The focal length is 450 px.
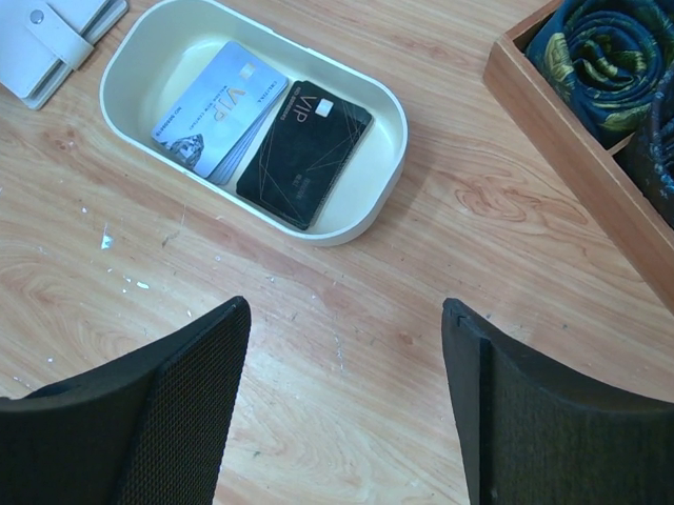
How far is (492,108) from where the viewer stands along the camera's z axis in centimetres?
29.1

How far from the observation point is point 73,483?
0.206 ft

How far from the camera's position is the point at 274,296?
0.967 ft

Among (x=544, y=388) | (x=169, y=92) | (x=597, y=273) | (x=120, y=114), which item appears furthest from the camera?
(x=169, y=92)

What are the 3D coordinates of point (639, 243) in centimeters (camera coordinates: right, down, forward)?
(17.1, -0.5, 24.4)

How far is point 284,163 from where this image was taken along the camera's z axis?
0.295m

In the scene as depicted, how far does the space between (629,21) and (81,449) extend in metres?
0.310

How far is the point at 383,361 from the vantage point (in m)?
0.279

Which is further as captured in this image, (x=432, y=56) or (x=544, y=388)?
(x=432, y=56)

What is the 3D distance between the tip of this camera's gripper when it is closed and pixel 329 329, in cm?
14.1

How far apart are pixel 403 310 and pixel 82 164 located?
246 millimetres

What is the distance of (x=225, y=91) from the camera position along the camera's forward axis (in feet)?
1.007

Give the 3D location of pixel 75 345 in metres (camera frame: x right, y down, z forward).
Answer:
(-0.173, 0.062, 0.309)

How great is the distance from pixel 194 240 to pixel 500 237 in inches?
7.87

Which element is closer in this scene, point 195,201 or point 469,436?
point 469,436

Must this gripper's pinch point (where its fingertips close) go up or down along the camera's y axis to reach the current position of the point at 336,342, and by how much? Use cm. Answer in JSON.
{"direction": "down", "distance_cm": 3.8}

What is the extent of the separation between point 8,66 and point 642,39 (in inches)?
16.18

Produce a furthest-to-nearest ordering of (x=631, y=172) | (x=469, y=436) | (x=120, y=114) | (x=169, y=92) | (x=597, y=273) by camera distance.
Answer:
(x=169, y=92) > (x=120, y=114) > (x=597, y=273) > (x=631, y=172) > (x=469, y=436)

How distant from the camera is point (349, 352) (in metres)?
0.283

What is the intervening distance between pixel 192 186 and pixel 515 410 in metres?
0.280

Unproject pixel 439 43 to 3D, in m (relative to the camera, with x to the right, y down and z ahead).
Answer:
(0.070, -0.142, 0.302)

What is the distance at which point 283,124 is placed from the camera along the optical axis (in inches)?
11.74

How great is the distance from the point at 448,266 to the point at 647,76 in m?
0.153

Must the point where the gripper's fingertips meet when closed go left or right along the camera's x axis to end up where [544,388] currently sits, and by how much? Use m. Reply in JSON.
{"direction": "right", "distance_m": 0.031}

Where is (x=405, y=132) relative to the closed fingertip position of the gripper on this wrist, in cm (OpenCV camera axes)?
(3.6, -8.6, 10.1)

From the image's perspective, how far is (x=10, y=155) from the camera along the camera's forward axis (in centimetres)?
33.7
